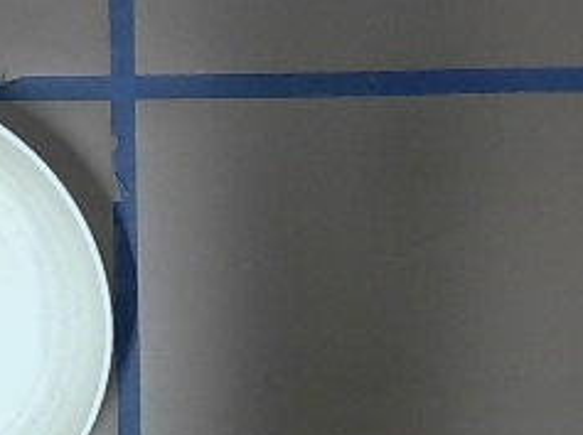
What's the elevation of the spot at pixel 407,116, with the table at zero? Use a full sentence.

The spot at pixel 407,116 is 0.0 cm above the table.

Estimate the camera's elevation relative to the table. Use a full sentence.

The lens's height over the table is 47.7 cm.

